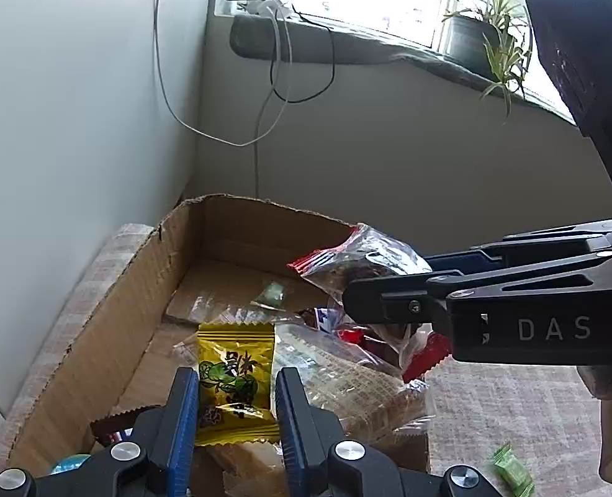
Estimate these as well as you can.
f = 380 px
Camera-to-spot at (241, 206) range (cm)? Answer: 29.5 cm
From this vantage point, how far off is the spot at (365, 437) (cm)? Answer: 13.6 cm
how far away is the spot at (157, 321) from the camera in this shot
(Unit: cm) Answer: 24.6 cm
